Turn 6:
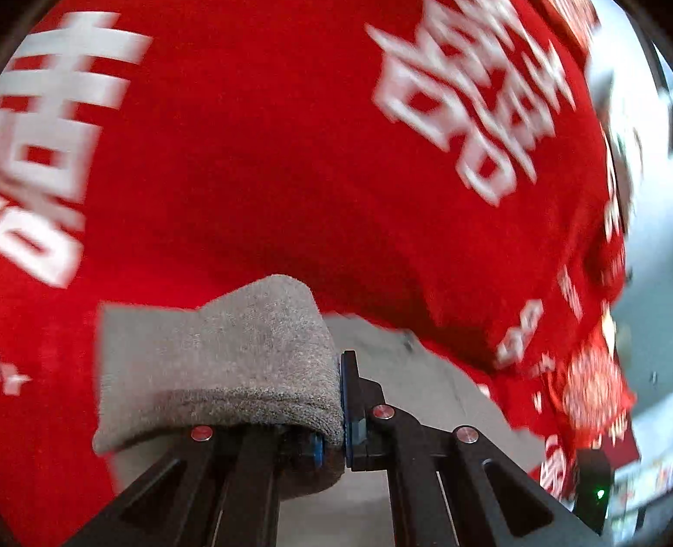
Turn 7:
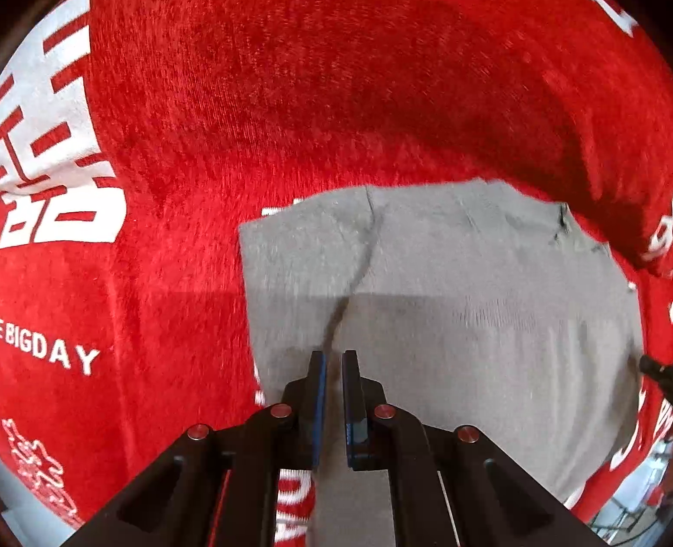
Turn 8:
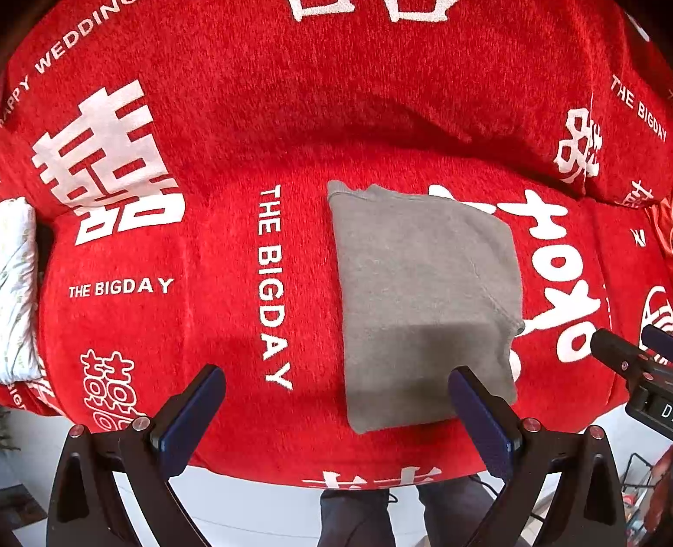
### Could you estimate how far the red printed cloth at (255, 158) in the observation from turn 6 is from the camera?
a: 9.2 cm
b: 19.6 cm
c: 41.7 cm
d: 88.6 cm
b

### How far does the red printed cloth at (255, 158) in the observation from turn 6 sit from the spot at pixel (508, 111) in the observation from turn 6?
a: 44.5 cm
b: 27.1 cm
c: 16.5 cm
b

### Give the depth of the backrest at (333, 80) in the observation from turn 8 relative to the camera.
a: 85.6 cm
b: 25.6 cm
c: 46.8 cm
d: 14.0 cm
b

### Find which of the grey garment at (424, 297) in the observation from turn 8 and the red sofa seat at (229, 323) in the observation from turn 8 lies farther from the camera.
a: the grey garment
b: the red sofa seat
b

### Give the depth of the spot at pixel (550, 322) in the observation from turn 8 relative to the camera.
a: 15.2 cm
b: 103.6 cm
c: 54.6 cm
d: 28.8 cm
d

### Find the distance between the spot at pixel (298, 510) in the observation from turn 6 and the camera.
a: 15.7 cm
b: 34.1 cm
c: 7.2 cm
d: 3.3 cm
a

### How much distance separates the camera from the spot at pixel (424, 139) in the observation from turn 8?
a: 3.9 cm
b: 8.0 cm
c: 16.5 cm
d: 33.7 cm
d

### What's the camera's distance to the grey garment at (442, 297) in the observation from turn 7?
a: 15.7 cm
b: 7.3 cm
a

